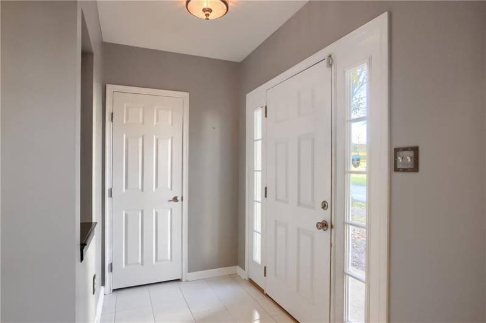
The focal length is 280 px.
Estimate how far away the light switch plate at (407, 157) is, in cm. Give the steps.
Endpoints: (406, 146), (406, 172)
Physical size ≈ 12.9 cm
Size in pixels = 172 - 146 = 26 px
Distance = focal length × physical size / size in pixels = 280 × 12.9 / 26 = 138.9 cm
